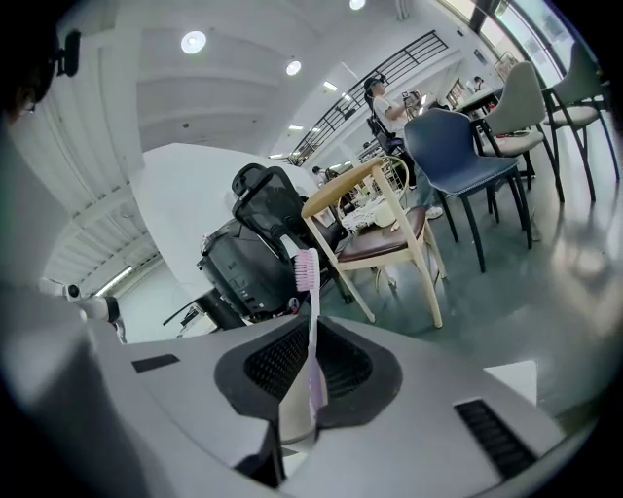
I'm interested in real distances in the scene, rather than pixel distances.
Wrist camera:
| pixel 209,313 to pixel 208,223 dist | 102.9 inches |
| distance pixel 247,135 to pixel 425,232 | 275.3 inches |
| real distance pixel 322,120 to pixel 399,302 | 258.6 inches |
